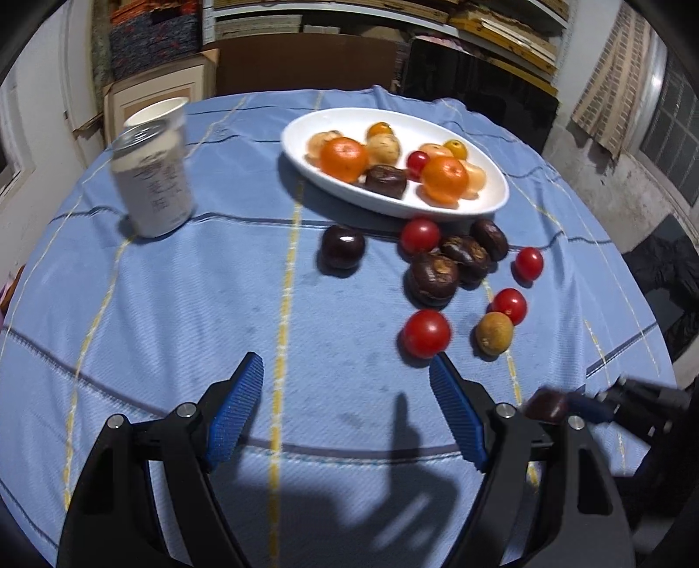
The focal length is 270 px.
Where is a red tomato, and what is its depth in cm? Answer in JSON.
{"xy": [426, 334], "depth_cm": 14.5}
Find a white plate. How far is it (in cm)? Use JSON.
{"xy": [413, 131], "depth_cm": 33.6}
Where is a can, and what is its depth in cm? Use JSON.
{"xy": [147, 152], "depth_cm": 13.3}
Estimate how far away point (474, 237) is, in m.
0.203
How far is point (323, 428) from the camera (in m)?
0.129
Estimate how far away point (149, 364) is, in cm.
13.0
